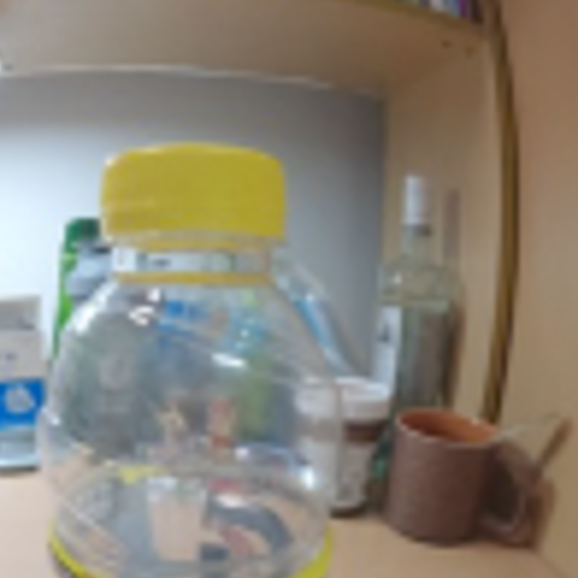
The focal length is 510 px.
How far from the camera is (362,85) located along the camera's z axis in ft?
2.241

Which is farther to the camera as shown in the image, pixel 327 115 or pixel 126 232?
pixel 327 115

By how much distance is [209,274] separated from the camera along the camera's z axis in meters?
0.088

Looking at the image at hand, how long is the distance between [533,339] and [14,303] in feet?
1.730

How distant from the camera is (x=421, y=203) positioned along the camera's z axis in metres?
0.540

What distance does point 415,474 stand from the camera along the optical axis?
39.3cm

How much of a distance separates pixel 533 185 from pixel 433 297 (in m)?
0.160

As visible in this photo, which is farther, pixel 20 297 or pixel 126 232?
pixel 20 297

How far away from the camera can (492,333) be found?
481 millimetres

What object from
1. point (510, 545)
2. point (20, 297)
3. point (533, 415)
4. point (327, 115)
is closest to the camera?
point (510, 545)

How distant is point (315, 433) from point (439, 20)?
483mm

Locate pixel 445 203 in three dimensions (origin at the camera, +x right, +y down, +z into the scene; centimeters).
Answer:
(18.3, -10.4, 57.4)

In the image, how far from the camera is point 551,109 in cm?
40.5

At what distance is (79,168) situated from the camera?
2.342 ft

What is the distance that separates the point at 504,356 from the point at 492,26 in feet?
1.115

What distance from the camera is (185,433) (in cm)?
7.6

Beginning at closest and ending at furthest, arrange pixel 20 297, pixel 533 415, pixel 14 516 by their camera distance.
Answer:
pixel 14 516 < pixel 533 415 < pixel 20 297

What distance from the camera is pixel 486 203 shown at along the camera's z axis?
494mm

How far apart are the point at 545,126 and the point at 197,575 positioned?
18.72 inches

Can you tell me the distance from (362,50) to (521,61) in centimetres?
18.7

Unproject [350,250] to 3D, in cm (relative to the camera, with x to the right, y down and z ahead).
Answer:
(10.1, -6.4, 83.3)

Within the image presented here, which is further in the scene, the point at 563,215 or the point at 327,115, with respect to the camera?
the point at 327,115

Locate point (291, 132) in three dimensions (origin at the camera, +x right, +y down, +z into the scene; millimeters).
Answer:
(13, -249, 795)
